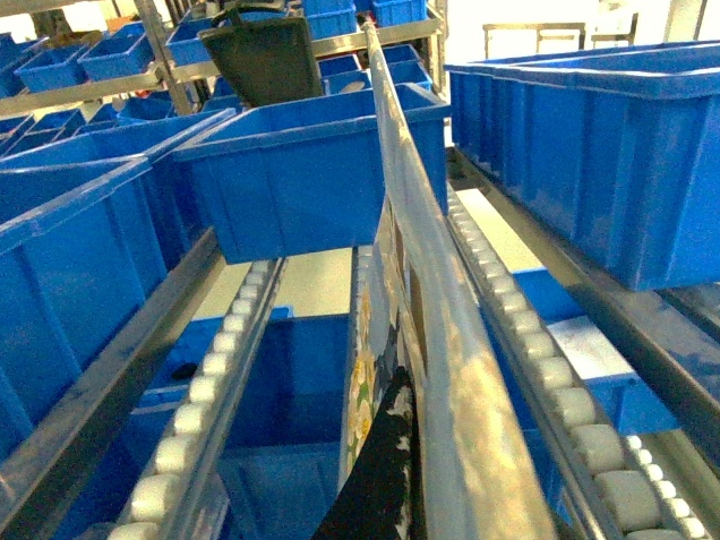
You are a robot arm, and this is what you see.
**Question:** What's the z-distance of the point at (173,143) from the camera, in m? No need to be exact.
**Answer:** roughly 0.68 metres

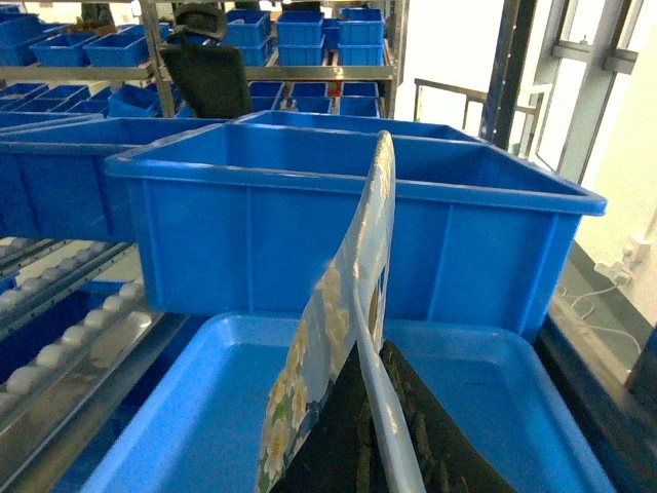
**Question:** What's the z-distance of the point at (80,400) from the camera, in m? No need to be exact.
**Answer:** roughly 0.38 metres

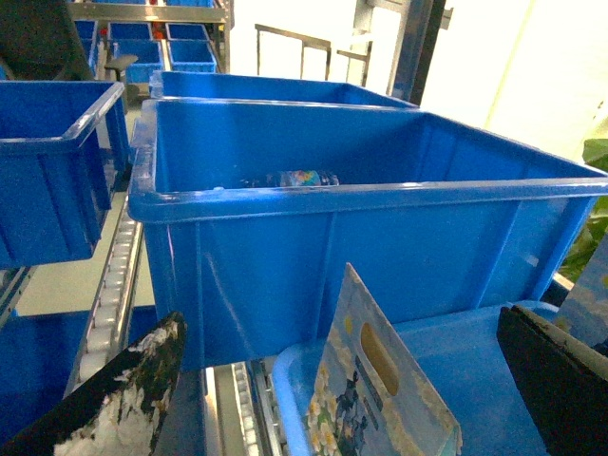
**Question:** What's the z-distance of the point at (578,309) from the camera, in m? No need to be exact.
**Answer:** roughly 0.34 metres

